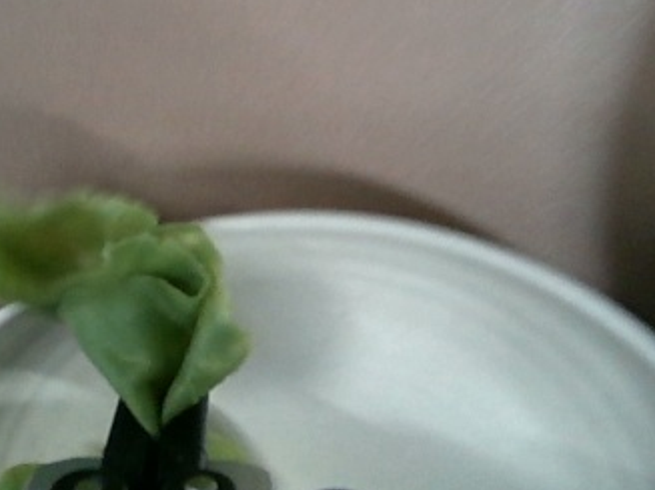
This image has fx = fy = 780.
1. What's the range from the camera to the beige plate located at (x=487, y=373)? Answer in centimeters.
17.6 cm.
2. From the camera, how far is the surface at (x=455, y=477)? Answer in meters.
0.189 m.
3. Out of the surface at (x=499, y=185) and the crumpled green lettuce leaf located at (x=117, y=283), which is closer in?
The crumpled green lettuce leaf located at (x=117, y=283).
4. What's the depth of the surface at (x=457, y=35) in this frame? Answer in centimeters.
16.1 cm.
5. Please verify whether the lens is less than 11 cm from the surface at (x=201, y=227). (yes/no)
No.
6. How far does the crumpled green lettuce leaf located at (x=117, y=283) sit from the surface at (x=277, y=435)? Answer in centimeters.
5.8 cm.
